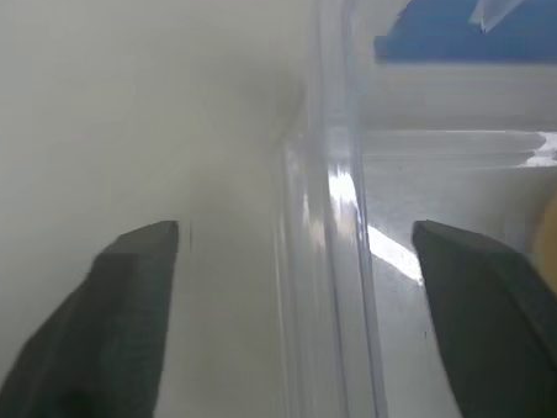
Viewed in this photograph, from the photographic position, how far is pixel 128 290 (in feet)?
0.225

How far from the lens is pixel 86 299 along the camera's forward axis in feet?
0.222

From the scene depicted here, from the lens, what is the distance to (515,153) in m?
0.168

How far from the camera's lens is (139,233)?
88mm

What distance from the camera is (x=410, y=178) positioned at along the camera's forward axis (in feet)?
0.523

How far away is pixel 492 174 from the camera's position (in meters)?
0.164
